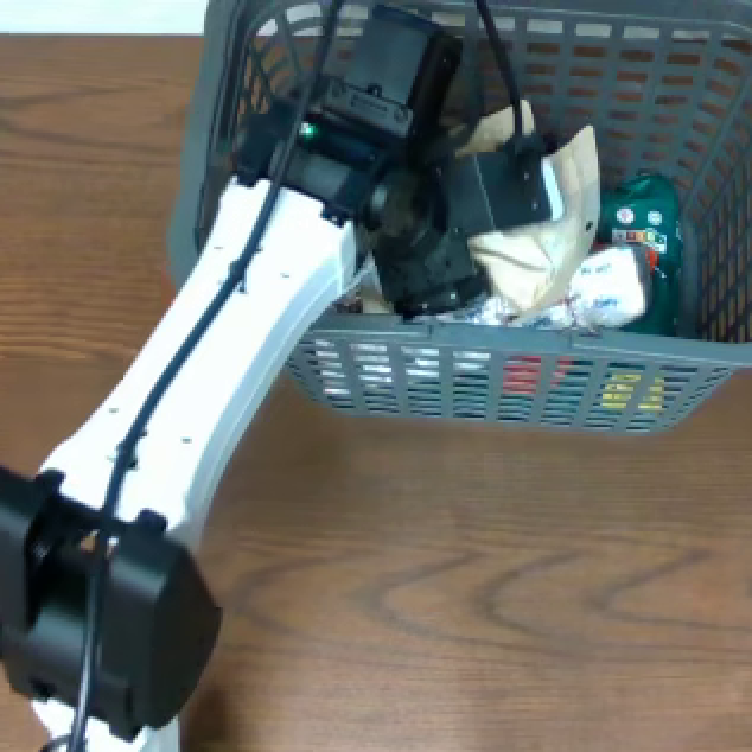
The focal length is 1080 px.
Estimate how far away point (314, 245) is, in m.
0.509
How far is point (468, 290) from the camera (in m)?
0.726
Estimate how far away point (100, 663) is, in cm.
47.1
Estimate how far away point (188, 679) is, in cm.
51.5
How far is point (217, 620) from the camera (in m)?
0.523
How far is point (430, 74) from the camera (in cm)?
60.0
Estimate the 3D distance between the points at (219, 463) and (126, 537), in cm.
7.0
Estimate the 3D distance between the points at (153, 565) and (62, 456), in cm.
6.5
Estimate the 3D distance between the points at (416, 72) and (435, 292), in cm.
17.5
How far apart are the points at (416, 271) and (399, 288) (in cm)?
1.6
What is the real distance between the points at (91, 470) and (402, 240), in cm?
26.8
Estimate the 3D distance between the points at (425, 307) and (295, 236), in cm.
22.7
